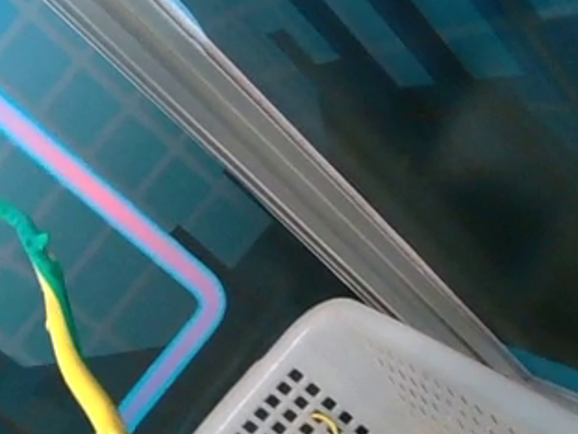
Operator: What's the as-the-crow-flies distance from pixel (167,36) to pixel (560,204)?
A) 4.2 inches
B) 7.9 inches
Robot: B
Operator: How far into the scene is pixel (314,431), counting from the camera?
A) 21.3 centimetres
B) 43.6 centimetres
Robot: B
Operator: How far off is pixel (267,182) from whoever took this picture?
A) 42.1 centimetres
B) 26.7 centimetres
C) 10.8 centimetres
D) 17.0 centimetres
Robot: A
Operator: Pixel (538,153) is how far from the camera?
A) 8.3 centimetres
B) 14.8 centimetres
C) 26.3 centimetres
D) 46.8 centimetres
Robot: C
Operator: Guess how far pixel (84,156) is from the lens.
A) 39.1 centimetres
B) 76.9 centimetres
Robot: A
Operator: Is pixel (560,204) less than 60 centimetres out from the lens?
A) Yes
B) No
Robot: A
